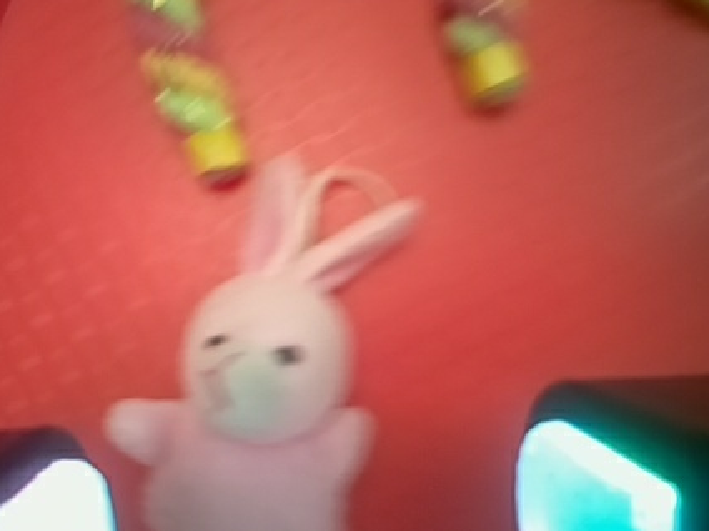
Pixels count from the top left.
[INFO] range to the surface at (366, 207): 14 cm
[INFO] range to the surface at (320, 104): 14 cm
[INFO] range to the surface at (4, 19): 14 cm
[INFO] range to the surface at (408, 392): 14 cm
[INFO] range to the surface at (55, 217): 13 cm
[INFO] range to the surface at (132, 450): 11 cm
